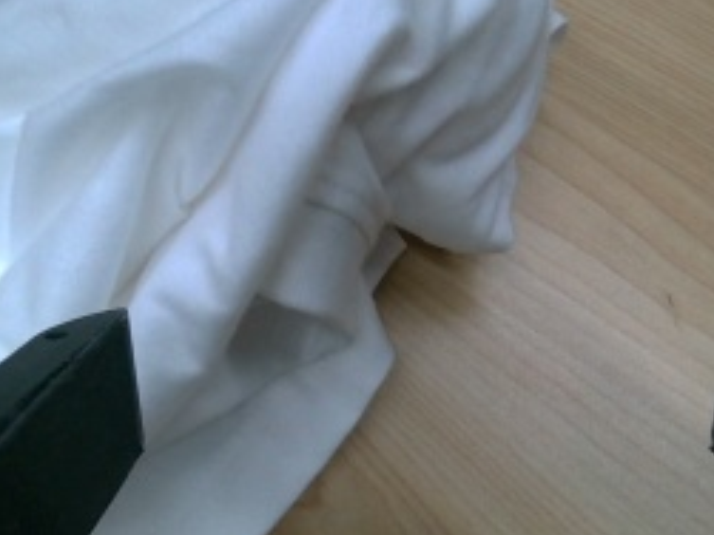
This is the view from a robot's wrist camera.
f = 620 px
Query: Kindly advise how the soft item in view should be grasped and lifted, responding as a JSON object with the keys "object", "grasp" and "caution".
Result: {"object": "white cloth", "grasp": "pinch a raised fold gently and lift slowly", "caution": "the fabric is loose and may drape or slip as it is lifted"}
Query: Compute the depth of the garment at <192, 186> in camera coordinates. (Unit: meters)
Result: 0.107
Query: Estimate how far from the lens point <388, 300> is. (Unit: meters)
Result: 0.168
Query: What is the depth value of point <160, 470>, in meters?
Result: 0.139
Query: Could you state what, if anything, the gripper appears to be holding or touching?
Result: The gripper does not appear to be holding anything, although its dark finger overlaps the white fabric in view.
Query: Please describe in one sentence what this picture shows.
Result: A crumpled white cloth lies on a light wood-grained surface, with a dark gripper part visible at the lower left edge.
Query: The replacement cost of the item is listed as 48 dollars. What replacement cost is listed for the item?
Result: 48 dollars
